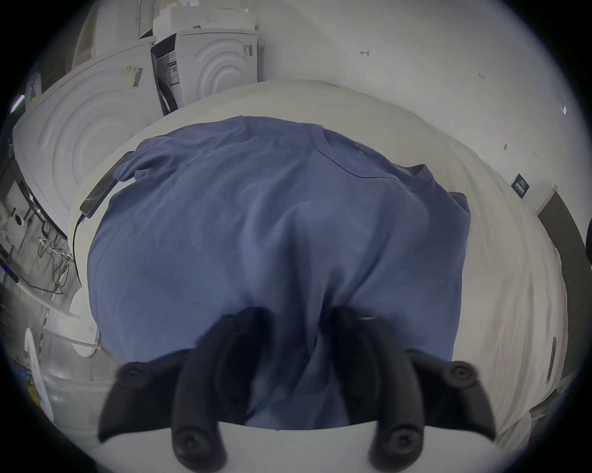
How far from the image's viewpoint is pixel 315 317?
0.409ft

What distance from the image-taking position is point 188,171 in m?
0.204

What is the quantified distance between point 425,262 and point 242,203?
0.684ft

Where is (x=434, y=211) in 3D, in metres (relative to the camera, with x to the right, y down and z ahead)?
(0.200, -0.038, 0.200)

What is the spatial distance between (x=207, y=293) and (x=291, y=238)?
8.7 centimetres

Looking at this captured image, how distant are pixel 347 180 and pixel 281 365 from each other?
21.3 cm

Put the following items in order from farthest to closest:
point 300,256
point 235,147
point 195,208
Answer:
point 235,147, point 195,208, point 300,256

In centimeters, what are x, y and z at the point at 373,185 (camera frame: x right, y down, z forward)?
(10.1, -6.7, 20.8)

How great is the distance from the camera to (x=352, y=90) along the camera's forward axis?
2.148 ft

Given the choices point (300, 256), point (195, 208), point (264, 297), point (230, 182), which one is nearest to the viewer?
point (264, 297)

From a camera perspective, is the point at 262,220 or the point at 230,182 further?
the point at 230,182

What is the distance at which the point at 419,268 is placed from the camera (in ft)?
0.497

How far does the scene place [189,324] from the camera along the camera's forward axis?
115 mm

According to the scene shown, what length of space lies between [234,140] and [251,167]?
2.34 inches

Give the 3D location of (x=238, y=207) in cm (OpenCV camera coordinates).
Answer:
(-6.1, -3.2, 17.9)

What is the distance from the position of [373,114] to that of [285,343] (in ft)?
1.767

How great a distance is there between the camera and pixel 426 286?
5.50 inches

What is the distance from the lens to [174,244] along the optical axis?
150mm

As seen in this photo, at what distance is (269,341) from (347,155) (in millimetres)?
263

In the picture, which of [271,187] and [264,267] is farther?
[271,187]

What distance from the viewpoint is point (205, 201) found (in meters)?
0.179

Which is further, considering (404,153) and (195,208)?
(404,153)

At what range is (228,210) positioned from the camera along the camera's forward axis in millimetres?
175
